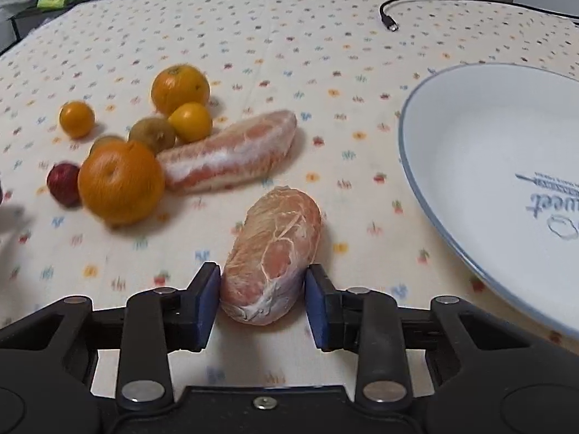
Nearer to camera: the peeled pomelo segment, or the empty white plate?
peeled pomelo segment
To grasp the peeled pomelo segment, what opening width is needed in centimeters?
2.7
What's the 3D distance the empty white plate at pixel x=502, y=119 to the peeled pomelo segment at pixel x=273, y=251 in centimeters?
18.6
